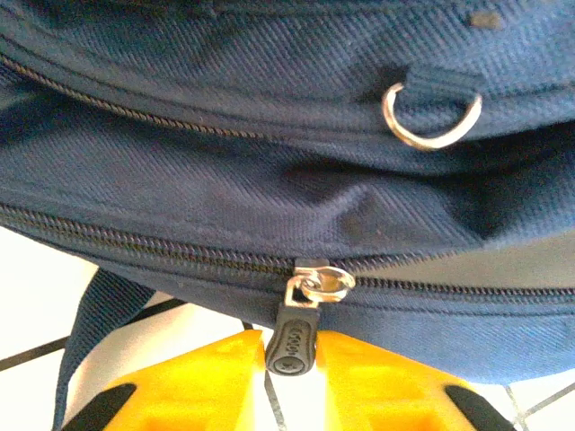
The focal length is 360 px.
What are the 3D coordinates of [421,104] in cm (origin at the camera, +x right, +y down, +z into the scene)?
(3.1, -2.6, 8.0)

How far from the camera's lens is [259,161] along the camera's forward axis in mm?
95

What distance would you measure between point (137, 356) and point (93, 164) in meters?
0.077

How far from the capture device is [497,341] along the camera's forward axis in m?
0.115

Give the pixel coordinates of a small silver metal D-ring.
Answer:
[429,115]

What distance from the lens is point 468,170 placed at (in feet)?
0.300

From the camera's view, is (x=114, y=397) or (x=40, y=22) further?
(x=40, y=22)

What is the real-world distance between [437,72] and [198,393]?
0.080 m

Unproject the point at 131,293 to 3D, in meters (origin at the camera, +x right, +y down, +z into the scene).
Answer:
(-0.057, 0.028, 0.131)

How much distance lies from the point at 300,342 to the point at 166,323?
0.205 feet

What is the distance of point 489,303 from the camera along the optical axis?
103mm

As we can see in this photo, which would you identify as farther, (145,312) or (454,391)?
(145,312)

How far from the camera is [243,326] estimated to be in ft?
0.467

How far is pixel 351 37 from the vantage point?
0.076 meters

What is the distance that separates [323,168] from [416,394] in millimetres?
56

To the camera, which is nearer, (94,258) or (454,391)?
(454,391)

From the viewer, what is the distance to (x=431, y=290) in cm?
10.1

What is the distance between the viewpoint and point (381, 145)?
87 millimetres
